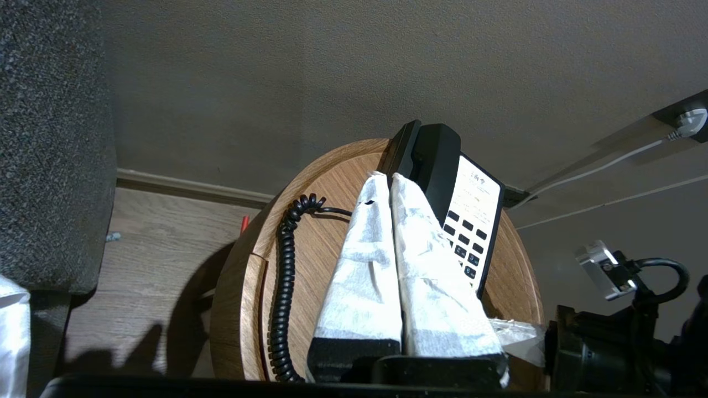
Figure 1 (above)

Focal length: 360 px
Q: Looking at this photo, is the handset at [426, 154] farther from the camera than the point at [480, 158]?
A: no
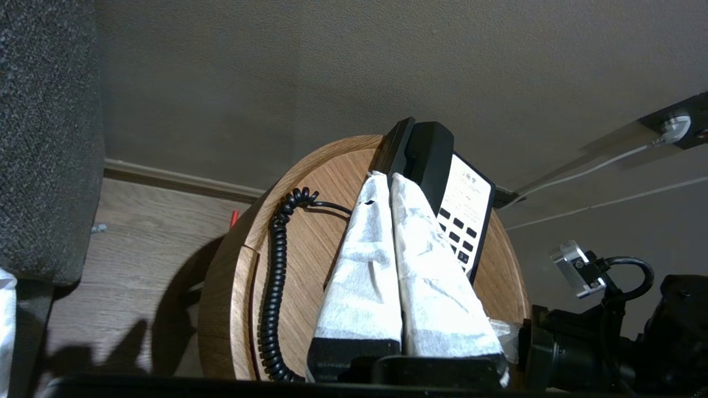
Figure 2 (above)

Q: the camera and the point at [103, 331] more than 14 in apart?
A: yes
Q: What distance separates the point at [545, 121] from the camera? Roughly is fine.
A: 23 in
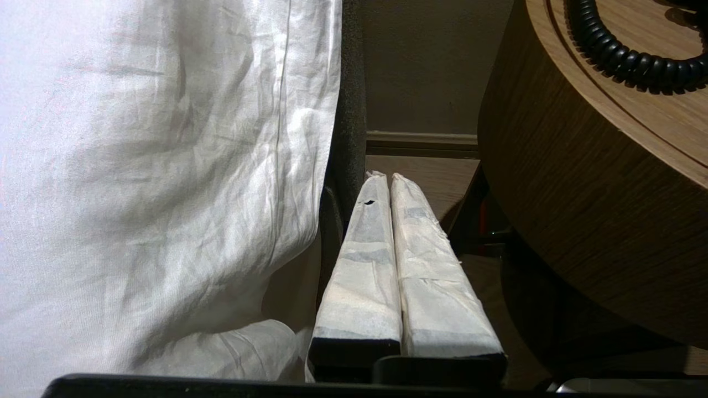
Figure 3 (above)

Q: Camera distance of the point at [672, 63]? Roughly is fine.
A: 8 in
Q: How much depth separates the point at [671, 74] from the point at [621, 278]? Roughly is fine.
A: 2 in
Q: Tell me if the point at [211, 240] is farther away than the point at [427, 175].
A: no
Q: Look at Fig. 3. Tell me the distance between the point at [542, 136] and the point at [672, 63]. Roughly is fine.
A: 3 in
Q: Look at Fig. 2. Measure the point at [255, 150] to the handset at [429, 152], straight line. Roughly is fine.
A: 17 in
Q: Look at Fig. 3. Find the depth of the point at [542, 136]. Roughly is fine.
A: 10 in
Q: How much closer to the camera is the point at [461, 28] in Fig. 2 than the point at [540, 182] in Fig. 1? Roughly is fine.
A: 16 in
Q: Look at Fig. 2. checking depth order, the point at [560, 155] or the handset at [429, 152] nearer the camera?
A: the handset at [429, 152]
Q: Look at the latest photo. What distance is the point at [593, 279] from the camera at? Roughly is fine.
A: 11 in
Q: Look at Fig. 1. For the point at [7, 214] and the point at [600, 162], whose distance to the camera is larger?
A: the point at [600, 162]
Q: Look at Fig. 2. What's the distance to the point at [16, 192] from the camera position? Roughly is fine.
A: 9 in
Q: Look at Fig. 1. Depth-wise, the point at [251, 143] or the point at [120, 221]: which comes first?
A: the point at [251, 143]
